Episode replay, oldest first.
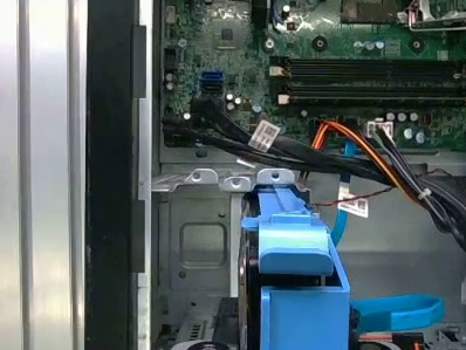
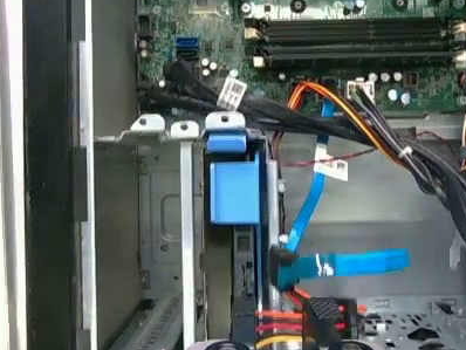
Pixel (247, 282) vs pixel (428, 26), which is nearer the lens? pixel (247, 282)
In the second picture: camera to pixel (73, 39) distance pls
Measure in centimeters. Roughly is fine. I'd say 19cm.
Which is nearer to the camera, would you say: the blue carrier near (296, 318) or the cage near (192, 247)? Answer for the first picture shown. The blue carrier.
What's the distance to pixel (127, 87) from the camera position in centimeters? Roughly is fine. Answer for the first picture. Maybe 20cm.
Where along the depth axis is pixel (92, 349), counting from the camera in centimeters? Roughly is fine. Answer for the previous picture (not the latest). The depth is 20cm.
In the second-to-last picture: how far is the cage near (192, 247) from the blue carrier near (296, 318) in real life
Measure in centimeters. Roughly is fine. Around 27cm, point to point.
